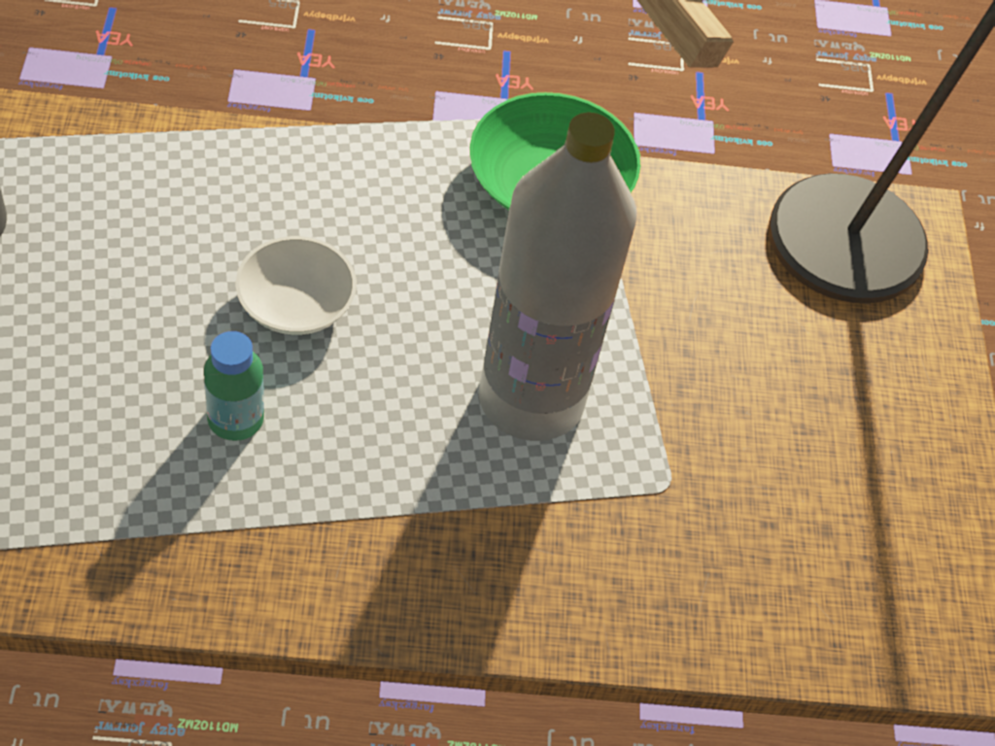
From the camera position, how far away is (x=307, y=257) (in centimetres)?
129.6

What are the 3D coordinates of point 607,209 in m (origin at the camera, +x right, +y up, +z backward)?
(0.074, 0.109, -1.034)

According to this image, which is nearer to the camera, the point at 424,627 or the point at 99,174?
the point at 424,627

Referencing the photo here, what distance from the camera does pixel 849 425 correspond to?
4.187ft

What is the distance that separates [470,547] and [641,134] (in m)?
1.36

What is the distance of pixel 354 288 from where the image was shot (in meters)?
1.26

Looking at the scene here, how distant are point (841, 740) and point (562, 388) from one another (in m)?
0.90

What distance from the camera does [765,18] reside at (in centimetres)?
259.7

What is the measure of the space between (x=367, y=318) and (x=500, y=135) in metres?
0.23

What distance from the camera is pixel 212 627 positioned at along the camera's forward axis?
3.658 feet

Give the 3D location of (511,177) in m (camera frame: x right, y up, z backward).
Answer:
(0.013, 0.175, -1.385)

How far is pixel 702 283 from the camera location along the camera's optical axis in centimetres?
134.6

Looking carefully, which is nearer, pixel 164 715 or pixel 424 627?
pixel 424 627

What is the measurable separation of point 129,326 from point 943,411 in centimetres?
67.6

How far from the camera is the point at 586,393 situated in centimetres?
121.5

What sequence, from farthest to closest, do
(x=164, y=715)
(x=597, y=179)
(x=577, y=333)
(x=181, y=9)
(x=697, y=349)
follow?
1. (x=181, y=9)
2. (x=164, y=715)
3. (x=697, y=349)
4. (x=577, y=333)
5. (x=597, y=179)

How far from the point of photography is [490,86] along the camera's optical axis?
2438mm
